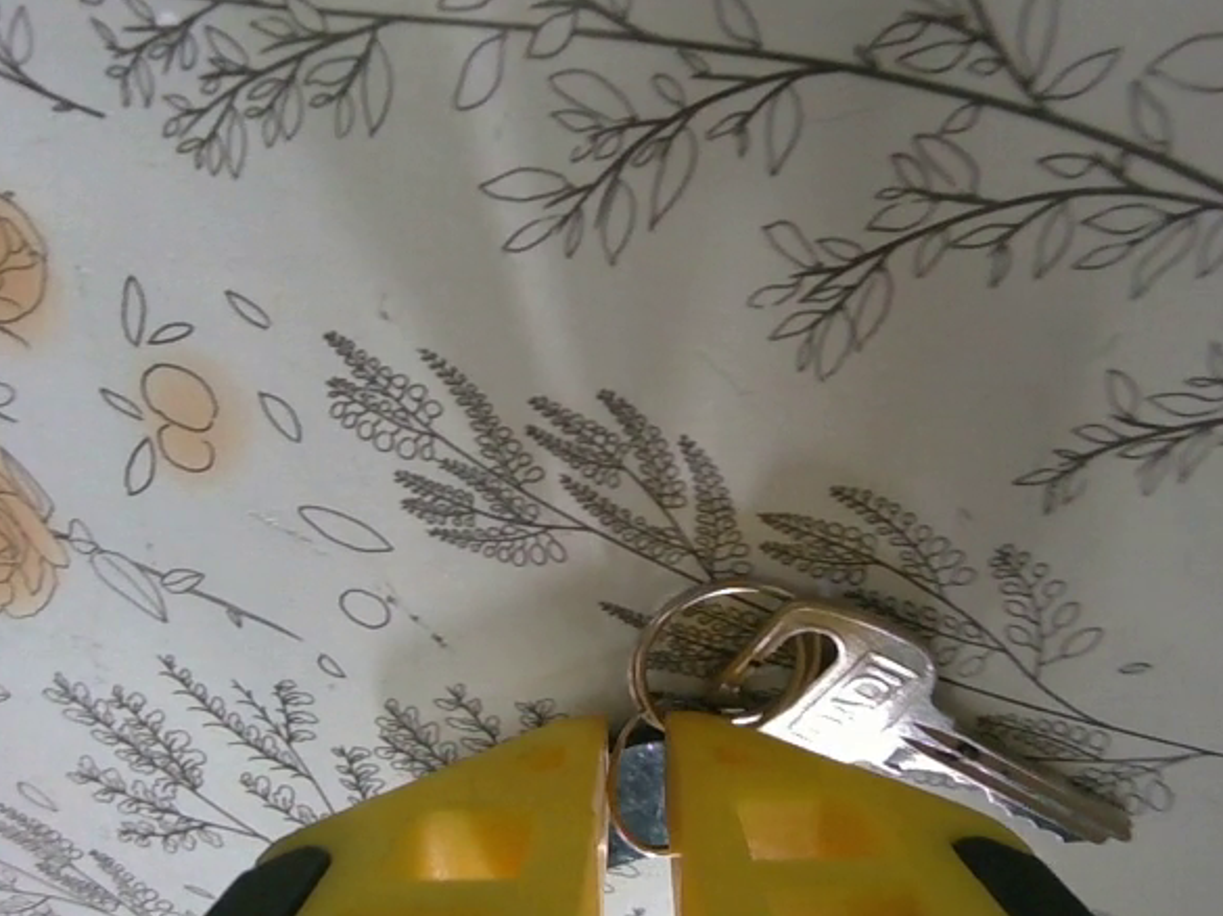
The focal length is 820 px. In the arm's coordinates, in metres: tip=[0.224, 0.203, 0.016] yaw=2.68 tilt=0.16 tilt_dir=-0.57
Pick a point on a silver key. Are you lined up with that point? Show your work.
Silver key: pixel (864, 714)
Going straight down, the gripper lands at: (645, 711)
Error right in the picture ≈ 0.026 m
Error up in the picture ≈ 0.004 m
Picture right, in the arm's axes = (cos(yaw), sin(yaw)) = (cos(2.68), sin(2.68)) = (-0.895, 0.445)
Picture up, in the arm's axes = (-sin(yaw), cos(yaw)) = (-0.445, -0.895)
Move = error right × picture right + error up × picture up = 0.026 × (-0.895, 0.445) + 0.004 × (-0.445, -0.895) = (-0.025, 0.008) m
New position = tip + move = (0.224, 0.203) + (-0.025, 0.008) = (0.199, 0.211) m
Distance to move = √((-0.025)² + 0.008²) = 0.026 m
Lined up (within 0.02 m)? 0.026 ≥ 0.02, so no
